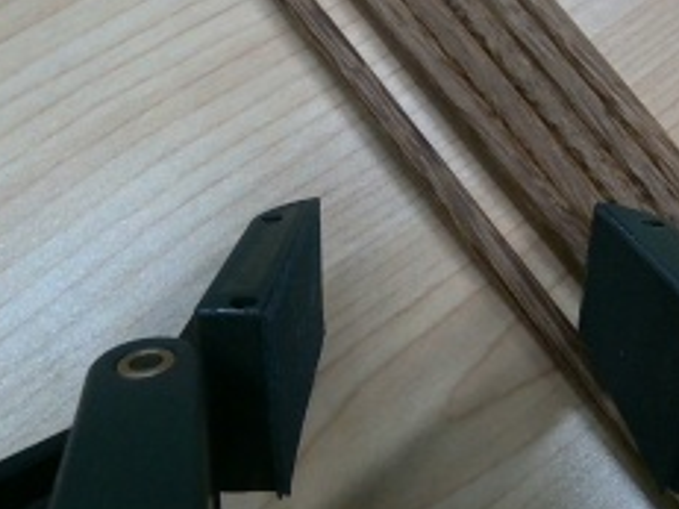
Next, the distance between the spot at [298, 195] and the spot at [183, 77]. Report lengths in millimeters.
It's about 34 millimeters.
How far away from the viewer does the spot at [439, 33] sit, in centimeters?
12.4 centimeters.
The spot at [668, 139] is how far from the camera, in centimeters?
Around 11.6 centimeters.
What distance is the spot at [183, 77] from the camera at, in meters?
Roughly 0.126 meters from the viewpoint.
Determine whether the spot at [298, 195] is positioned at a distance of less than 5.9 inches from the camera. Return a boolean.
True
